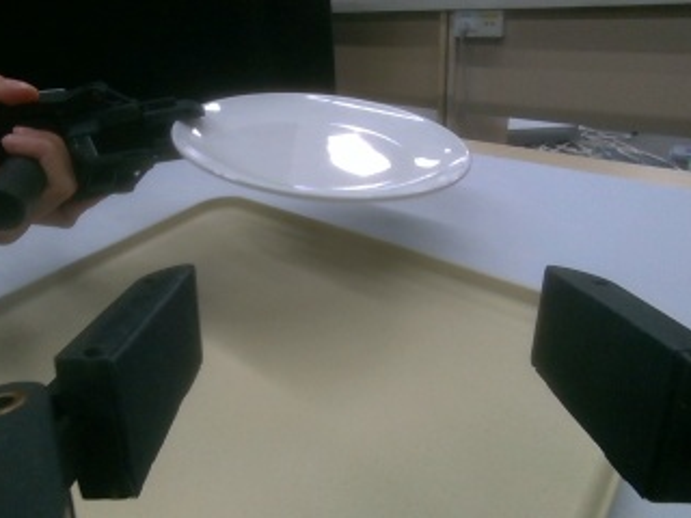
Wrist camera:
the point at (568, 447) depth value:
221 mm
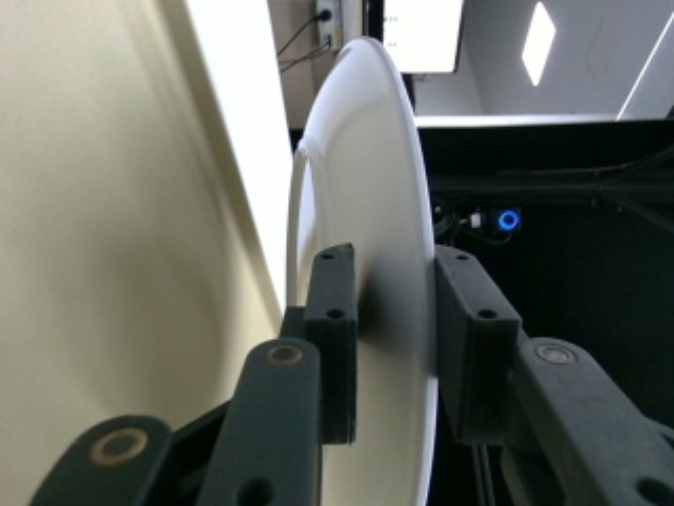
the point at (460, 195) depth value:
1401 mm
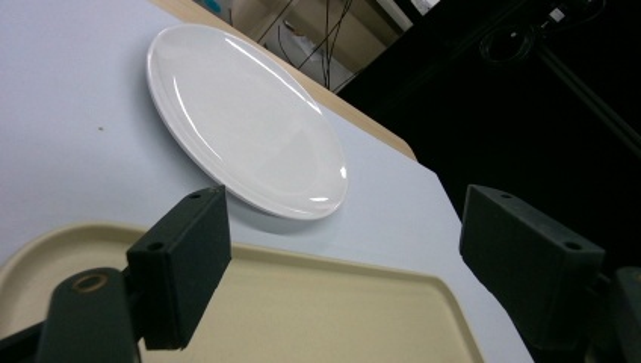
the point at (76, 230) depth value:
144 mm
